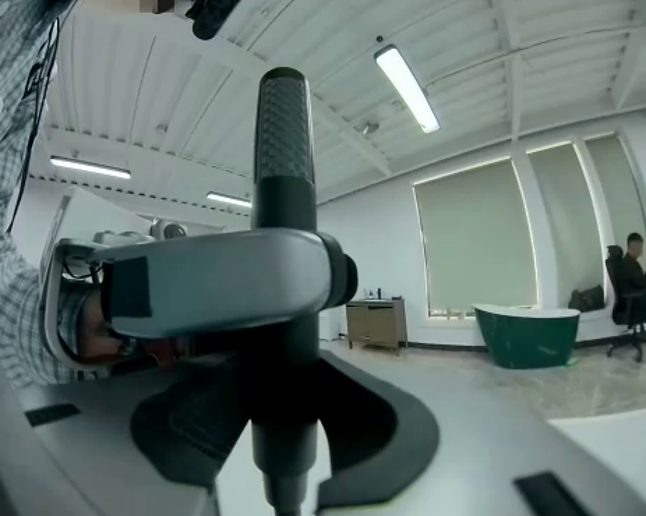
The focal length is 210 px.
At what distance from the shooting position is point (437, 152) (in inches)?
116.55

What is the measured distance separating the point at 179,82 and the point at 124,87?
0.646 metres

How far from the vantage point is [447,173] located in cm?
311.4

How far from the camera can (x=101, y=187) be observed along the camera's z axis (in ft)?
9.115

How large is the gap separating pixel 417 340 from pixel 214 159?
14.295 ft

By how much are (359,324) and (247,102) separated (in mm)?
3532

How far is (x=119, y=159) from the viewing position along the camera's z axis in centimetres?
218.5

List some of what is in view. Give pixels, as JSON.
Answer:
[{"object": "green tub", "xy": [526, 332]}]

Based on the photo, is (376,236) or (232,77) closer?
(232,77)

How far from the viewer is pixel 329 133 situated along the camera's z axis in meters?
2.626

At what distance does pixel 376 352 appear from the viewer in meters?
3.202

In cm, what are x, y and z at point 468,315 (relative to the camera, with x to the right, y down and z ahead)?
(219.3, 87.3, 292.4)

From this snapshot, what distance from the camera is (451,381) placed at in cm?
200.1

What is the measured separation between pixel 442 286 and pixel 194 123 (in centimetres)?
422.0

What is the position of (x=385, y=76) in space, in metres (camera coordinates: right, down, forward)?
(0.731, -1.851, 1.754)

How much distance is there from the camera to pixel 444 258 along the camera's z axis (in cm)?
317.9

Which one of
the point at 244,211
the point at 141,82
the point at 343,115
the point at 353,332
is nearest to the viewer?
the point at 141,82

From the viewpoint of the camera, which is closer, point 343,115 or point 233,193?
point 343,115
